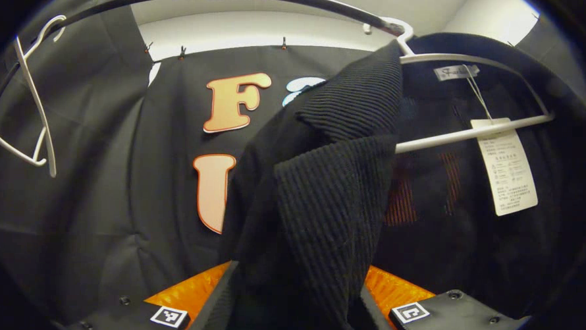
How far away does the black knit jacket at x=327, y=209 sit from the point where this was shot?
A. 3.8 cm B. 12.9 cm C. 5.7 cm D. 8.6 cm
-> D
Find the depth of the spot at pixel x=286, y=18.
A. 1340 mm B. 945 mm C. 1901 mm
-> A
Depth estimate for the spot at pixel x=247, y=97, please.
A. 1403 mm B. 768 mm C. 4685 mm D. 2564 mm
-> B
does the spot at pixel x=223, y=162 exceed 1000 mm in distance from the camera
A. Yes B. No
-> B
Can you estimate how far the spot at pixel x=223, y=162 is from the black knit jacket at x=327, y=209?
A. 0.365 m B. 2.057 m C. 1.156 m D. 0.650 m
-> D
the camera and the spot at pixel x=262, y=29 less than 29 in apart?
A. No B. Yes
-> A
